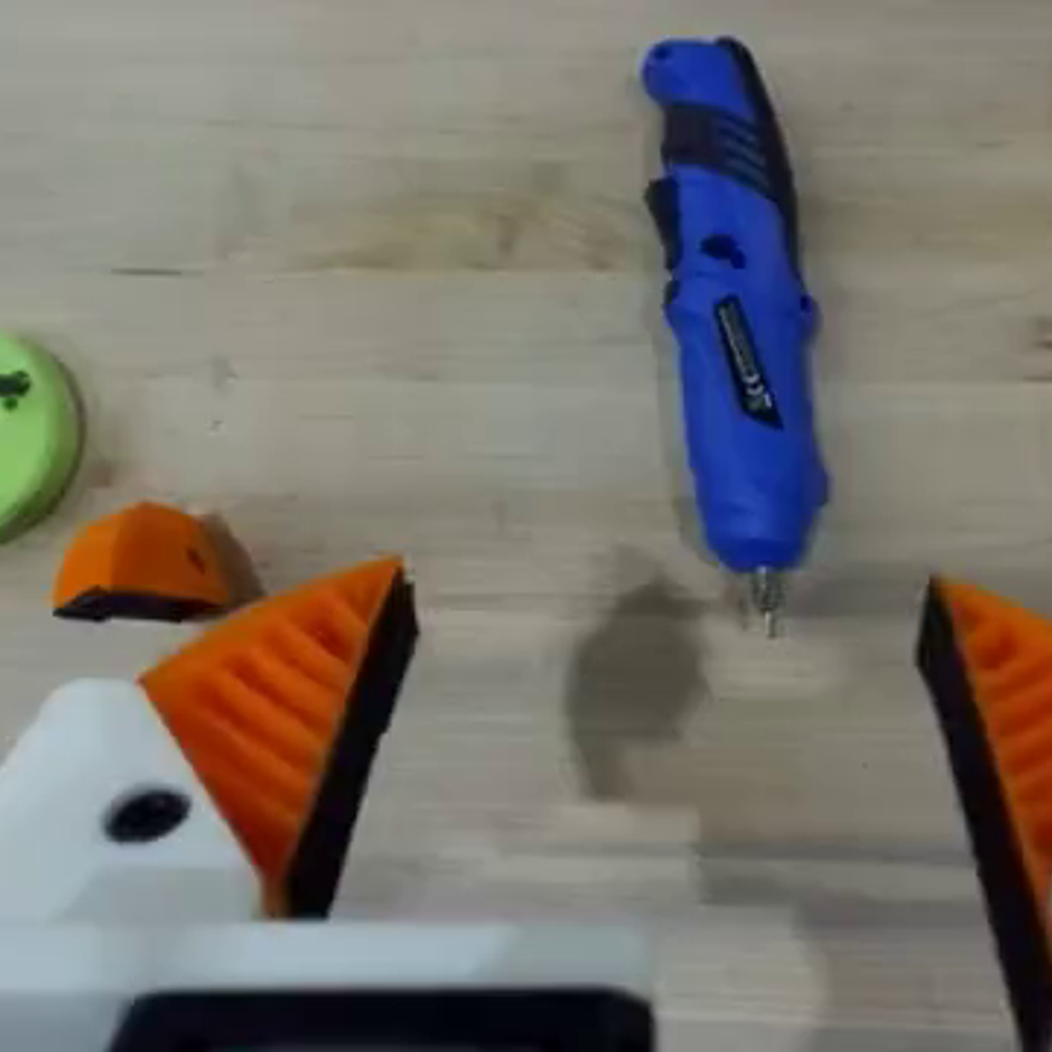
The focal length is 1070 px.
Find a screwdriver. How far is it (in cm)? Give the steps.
Position in the image: (729, 276)
Opposite edges: (672, 342), (817, 322)
Apparent size = √((817 - 672)² + (342 - 322)²) = 146 px
True size ≈ 5.4 cm
Depth = focal length × true size / apparent size = 1070 × 5.4 / 146 = 39.6 cm
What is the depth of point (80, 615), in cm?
39.1
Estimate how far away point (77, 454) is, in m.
0.437
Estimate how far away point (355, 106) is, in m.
0.451
